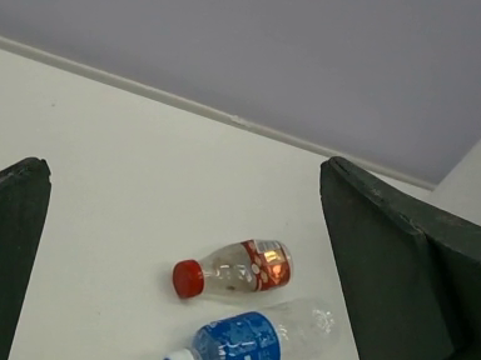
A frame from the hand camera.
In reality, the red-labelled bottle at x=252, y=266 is 51 mm wide.
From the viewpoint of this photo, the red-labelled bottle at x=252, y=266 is 565 mm away.
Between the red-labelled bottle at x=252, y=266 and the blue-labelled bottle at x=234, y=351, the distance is 121 mm.
